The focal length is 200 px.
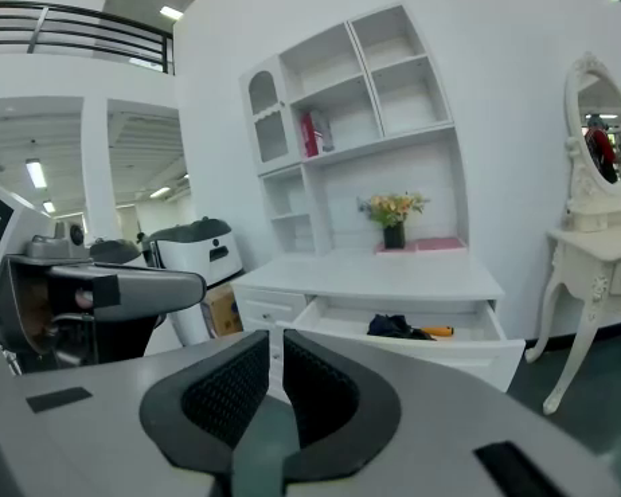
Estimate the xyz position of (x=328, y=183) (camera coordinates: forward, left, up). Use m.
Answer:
(1.167, -0.113, 0.385)

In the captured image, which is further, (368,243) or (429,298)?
(368,243)

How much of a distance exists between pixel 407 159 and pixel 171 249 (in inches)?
56.82

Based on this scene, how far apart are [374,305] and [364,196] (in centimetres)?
61.6

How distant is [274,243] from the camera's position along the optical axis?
1.180m

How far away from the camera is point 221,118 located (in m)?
1.361

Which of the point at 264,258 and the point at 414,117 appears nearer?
the point at 414,117

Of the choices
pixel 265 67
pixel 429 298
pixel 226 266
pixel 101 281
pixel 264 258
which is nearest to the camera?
pixel 101 281

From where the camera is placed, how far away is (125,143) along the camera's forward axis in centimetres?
180.6

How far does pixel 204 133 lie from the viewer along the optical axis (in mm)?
1483

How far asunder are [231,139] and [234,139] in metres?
0.029

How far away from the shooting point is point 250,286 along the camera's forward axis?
844 mm

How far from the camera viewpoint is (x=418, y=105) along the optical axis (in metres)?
0.840

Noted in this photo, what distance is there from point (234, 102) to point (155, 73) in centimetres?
121.8

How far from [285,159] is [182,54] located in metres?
2.063

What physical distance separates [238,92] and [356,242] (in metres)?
1.408

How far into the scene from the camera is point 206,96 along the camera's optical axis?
1.360 metres

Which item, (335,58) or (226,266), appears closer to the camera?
(335,58)

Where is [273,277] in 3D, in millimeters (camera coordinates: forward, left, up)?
(898, 164, -131)

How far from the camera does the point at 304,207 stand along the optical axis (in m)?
1.276

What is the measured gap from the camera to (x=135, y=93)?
1.178m

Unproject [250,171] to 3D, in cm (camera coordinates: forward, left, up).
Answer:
(138.1, 43.5, 57.0)

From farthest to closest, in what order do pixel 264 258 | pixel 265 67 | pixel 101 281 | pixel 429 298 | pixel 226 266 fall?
1. pixel 264 258
2. pixel 226 266
3. pixel 265 67
4. pixel 429 298
5. pixel 101 281
